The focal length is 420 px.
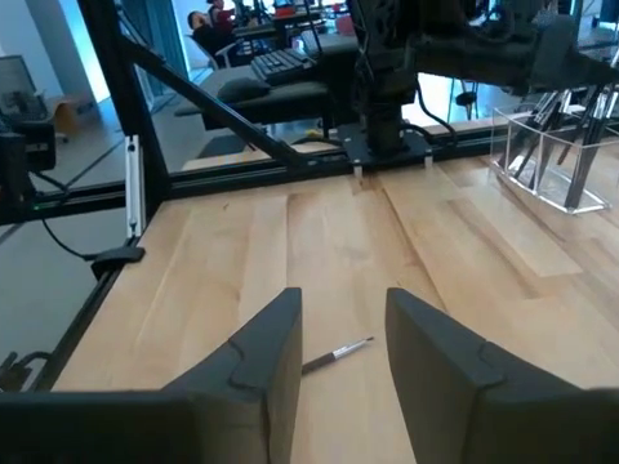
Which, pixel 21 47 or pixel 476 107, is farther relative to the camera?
pixel 21 47

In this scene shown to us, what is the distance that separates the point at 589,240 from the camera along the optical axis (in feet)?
1.371

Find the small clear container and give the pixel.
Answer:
[553, 164]

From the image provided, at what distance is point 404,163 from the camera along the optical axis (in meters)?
0.636

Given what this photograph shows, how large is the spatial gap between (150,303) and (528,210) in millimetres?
431

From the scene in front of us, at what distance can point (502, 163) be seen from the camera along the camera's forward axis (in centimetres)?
58.4

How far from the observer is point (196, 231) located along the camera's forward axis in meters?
0.548

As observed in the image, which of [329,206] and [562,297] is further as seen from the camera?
[329,206]

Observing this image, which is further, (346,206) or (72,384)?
(346,206)

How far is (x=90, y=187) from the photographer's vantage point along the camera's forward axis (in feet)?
2.245

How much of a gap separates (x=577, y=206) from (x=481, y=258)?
149 millimetres

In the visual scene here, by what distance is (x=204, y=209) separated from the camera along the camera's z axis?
23.83 inches

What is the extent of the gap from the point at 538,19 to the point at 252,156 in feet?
1.533

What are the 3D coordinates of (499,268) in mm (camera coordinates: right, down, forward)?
(182, 35, 398)

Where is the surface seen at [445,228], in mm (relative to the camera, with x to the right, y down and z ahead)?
(154, -4, 473)

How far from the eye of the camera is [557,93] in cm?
53.3

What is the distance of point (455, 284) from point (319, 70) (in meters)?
0.718

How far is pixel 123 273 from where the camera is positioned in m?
0.481
